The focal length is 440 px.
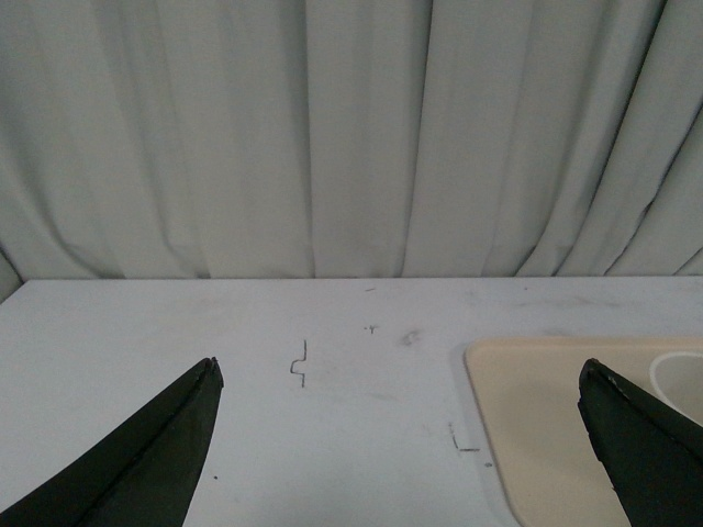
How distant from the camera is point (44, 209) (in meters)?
0.545

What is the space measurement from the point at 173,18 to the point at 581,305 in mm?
571

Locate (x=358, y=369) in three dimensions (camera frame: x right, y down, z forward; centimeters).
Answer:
(0.8, 10.6, 46.5)

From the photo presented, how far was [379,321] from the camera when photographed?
21.12 inches

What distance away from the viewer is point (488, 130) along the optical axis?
0.478 meters

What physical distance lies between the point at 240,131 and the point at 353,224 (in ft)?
0.566

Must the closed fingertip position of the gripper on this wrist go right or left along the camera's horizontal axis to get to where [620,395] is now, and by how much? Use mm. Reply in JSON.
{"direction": "right", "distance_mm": 44}

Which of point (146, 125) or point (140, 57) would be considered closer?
point (140, 57)

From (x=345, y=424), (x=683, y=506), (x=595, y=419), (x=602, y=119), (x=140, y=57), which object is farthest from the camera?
(x=602, y=119)

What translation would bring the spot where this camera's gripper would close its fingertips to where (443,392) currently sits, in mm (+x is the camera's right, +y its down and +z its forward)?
(83, 101, 336)

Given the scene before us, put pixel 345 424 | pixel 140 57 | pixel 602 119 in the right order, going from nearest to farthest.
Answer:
pixel 345 424, pixel 140 57, pixel 602 119

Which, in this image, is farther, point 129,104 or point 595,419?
point 129,104

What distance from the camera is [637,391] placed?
0.087 m

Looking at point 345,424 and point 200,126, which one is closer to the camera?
point 345,424

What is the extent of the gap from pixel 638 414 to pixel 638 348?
0.501m

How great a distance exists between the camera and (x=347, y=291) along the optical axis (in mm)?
595

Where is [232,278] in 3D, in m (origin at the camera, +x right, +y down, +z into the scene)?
(-0.166, 0.012, 0.614)

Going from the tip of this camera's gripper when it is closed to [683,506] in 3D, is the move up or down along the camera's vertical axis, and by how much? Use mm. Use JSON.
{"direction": "down", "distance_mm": 18}

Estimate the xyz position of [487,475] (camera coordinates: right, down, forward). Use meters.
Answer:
(0.111, 0.168, 0.356)

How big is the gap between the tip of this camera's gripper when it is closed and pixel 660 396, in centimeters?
31.4

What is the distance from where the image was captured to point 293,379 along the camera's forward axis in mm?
452

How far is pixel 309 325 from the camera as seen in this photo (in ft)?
1.737

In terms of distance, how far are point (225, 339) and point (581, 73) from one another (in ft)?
1.592

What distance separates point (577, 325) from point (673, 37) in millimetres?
317

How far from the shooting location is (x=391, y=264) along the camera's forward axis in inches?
23.61

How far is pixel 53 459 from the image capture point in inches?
14.55

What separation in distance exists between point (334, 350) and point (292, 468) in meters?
0.151
